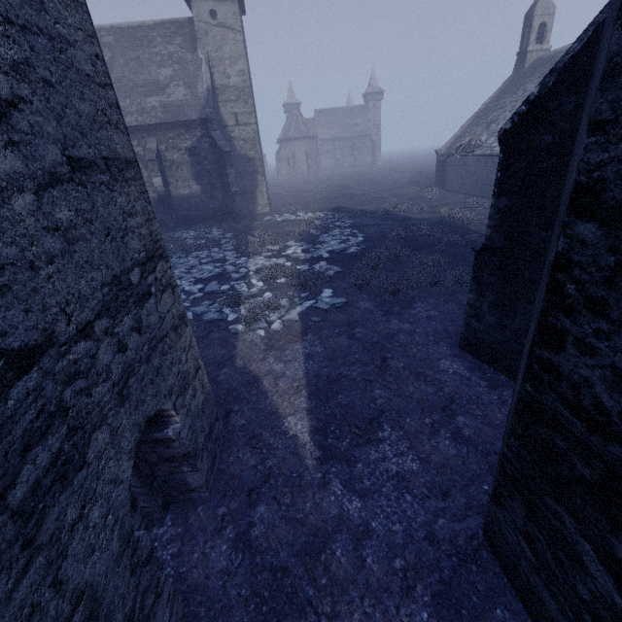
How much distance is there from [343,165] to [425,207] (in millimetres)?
62595

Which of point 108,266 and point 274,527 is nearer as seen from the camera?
point 108,266

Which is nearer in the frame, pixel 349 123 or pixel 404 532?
pixel 404 532

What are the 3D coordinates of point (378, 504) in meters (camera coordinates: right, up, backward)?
(0.86, -2.46, -3.95)

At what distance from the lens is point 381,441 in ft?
15.7

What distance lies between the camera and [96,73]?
278 cm

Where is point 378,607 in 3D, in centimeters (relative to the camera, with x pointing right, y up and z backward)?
(67, -293, -307)

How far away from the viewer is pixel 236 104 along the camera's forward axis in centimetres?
2297

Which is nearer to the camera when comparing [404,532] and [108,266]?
[108,266]

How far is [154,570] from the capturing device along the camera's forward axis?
269 centimetres

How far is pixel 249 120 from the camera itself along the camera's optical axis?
77.0 ft

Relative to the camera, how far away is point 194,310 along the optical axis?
962 cm

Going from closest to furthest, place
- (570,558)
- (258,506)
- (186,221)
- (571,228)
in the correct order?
1. (571,228)
2. (570,558)
3. (258,506)
4. (186,221)

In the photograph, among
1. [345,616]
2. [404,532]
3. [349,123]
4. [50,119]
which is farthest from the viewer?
[349,123]

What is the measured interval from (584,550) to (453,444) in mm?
2507

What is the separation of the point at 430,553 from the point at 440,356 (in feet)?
12.6

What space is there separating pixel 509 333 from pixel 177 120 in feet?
77.3

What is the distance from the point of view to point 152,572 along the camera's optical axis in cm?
266

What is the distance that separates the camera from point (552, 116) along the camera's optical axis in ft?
13.3

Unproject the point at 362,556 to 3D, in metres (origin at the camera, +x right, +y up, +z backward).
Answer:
(0.58, -2.74, -3.47)

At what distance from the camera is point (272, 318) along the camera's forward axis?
8664 mm

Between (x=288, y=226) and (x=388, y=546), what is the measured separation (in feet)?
61.1

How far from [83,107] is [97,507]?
9.98 feet
